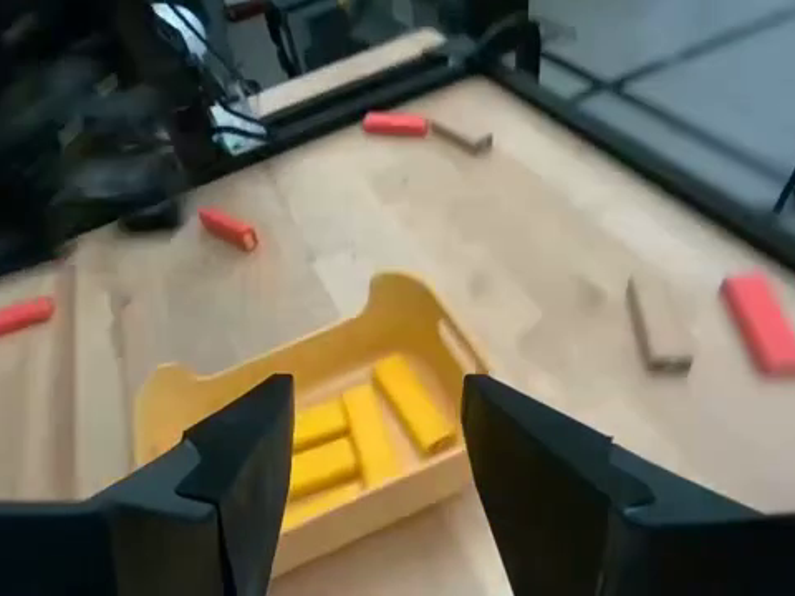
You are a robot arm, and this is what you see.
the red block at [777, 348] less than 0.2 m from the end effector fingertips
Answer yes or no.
No.
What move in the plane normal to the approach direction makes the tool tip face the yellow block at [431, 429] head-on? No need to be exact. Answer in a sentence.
To face the yellow block at [431, 429] head-on, the hand should translate 0.05 m right and 0.14 m down.
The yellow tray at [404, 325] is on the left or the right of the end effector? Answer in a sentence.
Aligning the TCP with the yellow tray requires a shift to the right.
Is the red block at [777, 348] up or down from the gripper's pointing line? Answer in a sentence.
For pointing at the red block at [777, 348], the required vertical shift in the tool frame is down.
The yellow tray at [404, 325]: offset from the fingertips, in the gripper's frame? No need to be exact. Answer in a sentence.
The fingertips will meet the yellow tray at [404, 325] after a gripper-frame move of 0.04 m right, 0.09 m down and 0.25 m forward.
